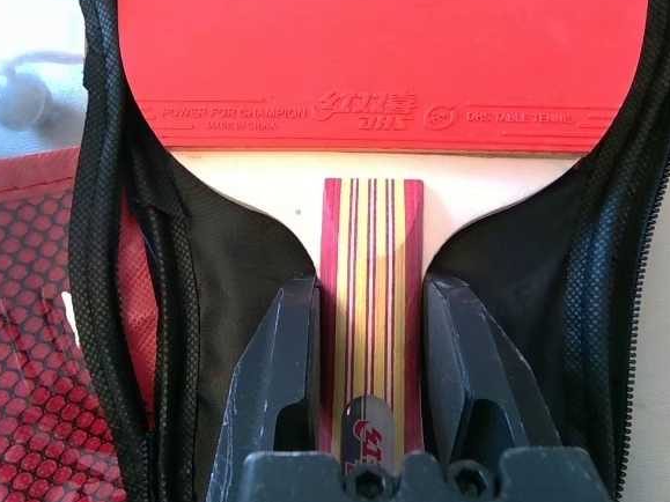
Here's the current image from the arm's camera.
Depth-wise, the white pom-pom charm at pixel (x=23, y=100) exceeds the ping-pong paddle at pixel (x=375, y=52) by 0.035 m.
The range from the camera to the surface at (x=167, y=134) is 0.125 m.
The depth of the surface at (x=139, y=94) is 0.127 m.
